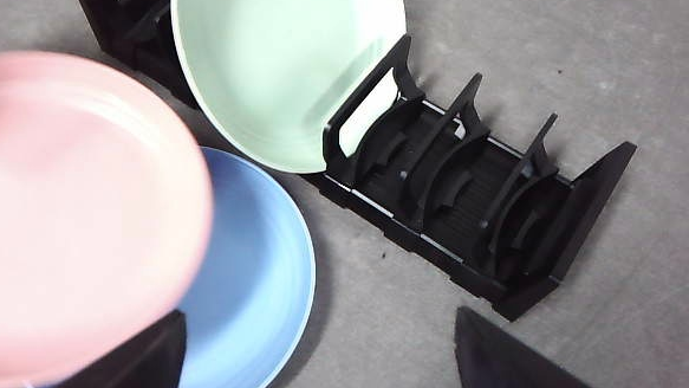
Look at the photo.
If the photo were rotated 180 degrees, which side would the rack at (465, 201) end up on, right or left?
Left

Which way should the rack at (465, 201) slide to reach the nearer side edge of the photo, right or left?
Right

